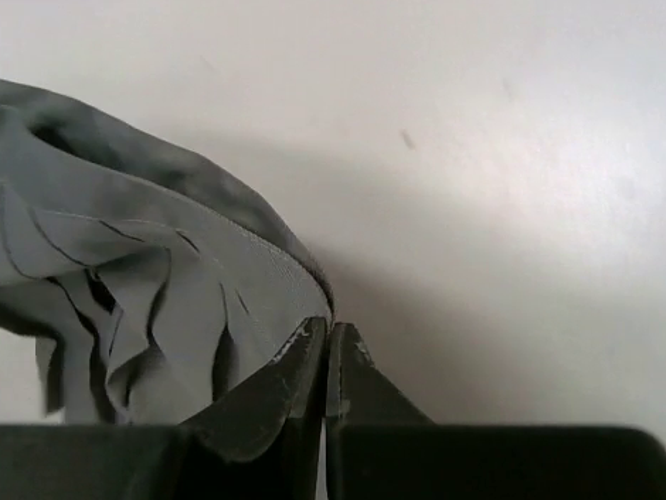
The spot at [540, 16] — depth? about 13.6 inches
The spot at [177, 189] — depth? about 9.3 inches
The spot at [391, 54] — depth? about 15.7 inches
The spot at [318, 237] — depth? about 16.4 inches
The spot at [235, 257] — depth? about 8.8 inches
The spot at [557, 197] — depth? about 13.0 inches
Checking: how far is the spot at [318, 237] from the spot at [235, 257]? about 7.7 inches
